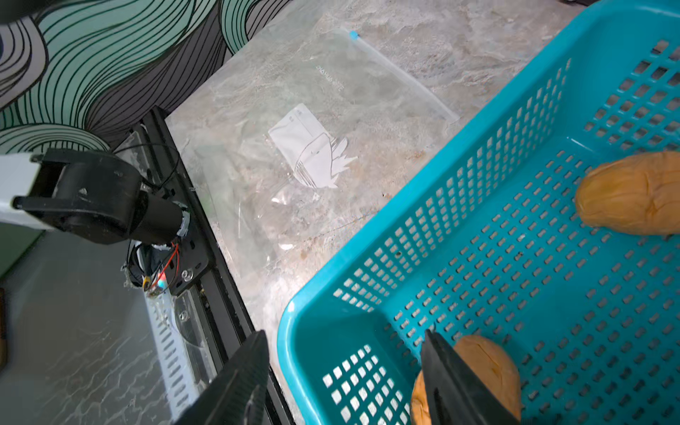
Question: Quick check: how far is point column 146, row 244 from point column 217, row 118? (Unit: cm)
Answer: 23.4 centimetres.

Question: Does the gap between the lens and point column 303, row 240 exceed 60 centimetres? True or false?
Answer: False.

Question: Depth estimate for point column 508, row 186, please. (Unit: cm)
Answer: 25.5 centimetres.

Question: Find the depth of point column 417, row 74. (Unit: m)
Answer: 0.341 metres.

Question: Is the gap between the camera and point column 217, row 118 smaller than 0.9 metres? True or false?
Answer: True.

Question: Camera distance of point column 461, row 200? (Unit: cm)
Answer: 21.8 centimetres.

